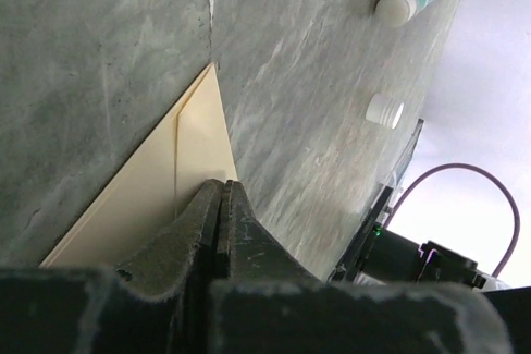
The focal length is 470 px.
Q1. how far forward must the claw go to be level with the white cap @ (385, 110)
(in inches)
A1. 5.4 inches

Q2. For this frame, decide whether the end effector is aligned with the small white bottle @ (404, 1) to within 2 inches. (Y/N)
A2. N

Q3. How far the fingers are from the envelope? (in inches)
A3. 1.0 inches

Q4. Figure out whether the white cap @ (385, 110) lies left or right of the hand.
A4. right

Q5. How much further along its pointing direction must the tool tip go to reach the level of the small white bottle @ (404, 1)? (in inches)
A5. 4.8 inches

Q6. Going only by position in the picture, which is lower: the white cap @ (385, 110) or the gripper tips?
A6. the gripper tips

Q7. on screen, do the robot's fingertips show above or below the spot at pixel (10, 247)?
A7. above

